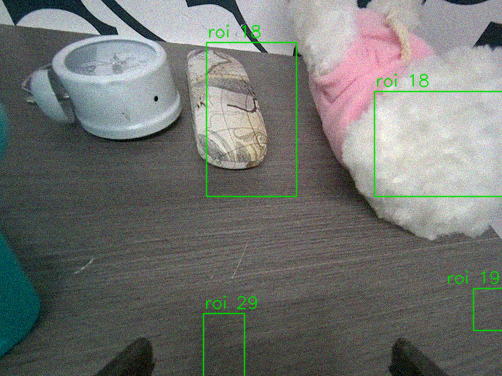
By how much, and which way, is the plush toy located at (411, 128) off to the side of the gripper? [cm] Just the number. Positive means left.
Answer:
-7.7
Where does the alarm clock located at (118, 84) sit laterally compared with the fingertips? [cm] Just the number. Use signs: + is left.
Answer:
+11.9
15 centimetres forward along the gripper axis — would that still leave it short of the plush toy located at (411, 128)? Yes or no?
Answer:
no
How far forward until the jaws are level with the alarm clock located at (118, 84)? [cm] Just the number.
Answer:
13.1
